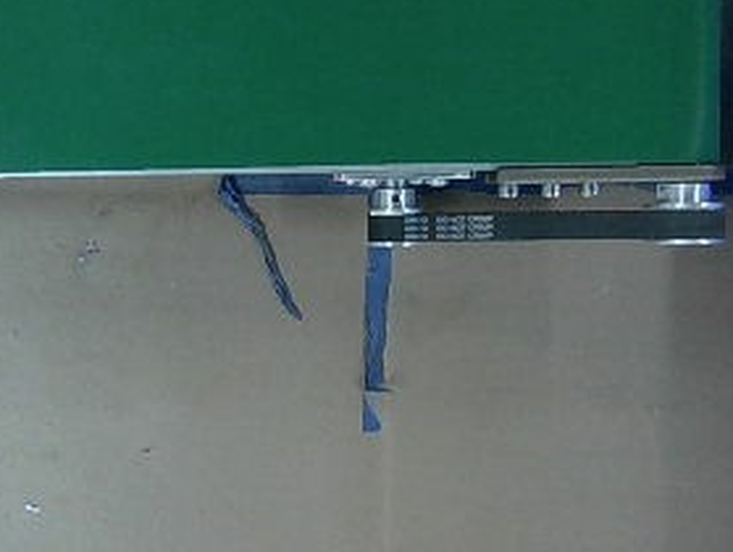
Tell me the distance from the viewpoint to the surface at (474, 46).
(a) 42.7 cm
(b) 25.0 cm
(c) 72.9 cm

a

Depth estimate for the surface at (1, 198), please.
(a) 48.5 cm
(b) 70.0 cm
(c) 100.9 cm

a

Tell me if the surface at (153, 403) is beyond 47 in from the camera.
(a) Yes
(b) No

b

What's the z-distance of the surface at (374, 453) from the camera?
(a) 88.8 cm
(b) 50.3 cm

b

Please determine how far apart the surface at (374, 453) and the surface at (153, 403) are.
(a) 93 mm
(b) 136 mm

a

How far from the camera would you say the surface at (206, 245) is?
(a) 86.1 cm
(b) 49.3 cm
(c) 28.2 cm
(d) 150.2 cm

b

